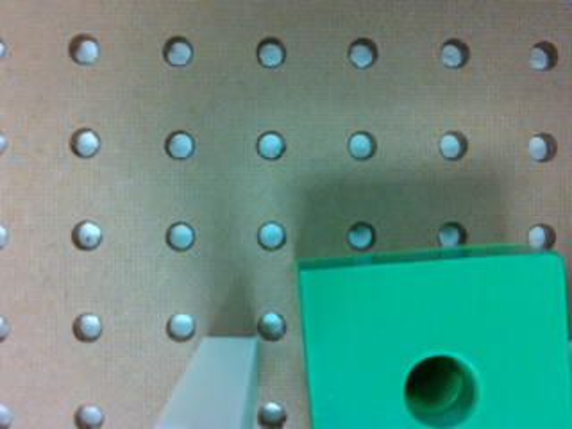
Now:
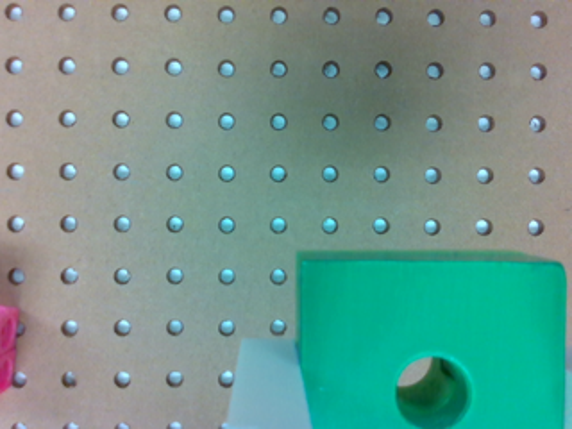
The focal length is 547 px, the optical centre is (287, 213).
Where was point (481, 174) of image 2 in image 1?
out of view
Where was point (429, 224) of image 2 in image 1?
[534, 232]
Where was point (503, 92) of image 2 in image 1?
out of view
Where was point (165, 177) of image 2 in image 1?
[70, 153]
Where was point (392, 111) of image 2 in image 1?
[470, 35]
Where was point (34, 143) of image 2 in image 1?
out of view
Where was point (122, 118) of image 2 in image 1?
out of view
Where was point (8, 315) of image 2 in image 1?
out of view
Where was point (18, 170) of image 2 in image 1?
out of view
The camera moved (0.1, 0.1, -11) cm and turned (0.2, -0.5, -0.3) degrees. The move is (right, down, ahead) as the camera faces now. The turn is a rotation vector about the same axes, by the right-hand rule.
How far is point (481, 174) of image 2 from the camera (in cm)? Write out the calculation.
In image 1: out of view, so can't triangulate
Depth by eye ~ 26.3 cm
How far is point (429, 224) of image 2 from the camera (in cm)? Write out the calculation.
In image 1: (534, 232)
Lens distortion: small
Without the rotation = (534, 232) rotated by (-0.2, 0.5, 0.3) degrees = (540, 235)
Disparity in x = 540 - 429 = 111 px
Pixels from centre = 540 - 287 = 253 px
Depth = (focal length * move right - pixels from centre * move ahead) / disparity = (547 * 0.1 - 253 * (-11)) / 111 = (54.7 - (-2783)) / 111 = 2837.7 / 111 = 25.6 cm
